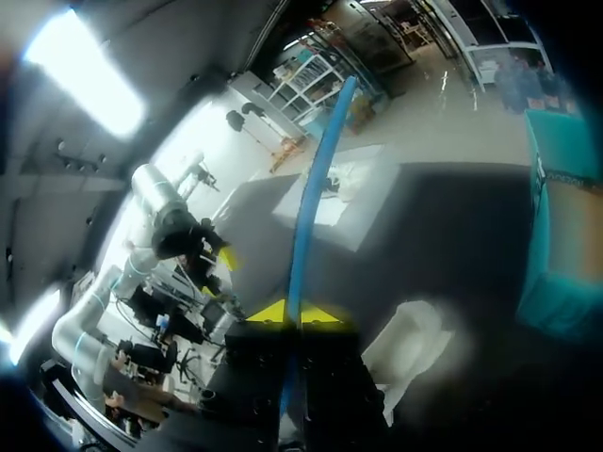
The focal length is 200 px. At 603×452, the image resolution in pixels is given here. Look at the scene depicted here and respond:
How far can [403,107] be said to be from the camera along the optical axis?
2.252 meters

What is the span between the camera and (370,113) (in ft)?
9.064

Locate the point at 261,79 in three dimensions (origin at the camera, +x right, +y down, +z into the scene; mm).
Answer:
(-872, -3827, 4022)

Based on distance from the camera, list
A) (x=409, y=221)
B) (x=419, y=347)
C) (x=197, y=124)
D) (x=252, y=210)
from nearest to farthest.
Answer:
(x=419, y=347) → (x=409, y=221) → (x=252, y=210) → (x=197, y=124)

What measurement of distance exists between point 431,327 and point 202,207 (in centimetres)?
461.7

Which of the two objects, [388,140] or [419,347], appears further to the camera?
[388,140]

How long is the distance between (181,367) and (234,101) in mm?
5515

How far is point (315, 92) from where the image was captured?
327.3cm

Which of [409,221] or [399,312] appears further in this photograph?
[409,221]

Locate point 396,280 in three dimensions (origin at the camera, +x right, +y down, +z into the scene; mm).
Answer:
(195, 101, 341)

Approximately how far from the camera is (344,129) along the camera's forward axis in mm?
2892

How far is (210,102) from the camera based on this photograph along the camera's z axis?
12.102 ft

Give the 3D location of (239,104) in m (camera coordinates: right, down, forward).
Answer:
(-1.344, -3.005, 4.006)

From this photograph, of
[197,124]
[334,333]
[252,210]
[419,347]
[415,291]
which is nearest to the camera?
[334,333]

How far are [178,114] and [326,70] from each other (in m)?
3.318

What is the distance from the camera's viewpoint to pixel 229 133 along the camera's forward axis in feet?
13.378

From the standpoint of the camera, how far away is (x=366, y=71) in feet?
8.095

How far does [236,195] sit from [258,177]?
2388 mm

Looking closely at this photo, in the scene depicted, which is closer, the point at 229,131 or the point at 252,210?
the point at 252,210

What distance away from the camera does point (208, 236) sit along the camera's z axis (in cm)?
34.3

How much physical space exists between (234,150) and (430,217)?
15.055ft

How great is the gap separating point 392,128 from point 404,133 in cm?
31.7

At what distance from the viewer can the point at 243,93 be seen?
3.965 metres
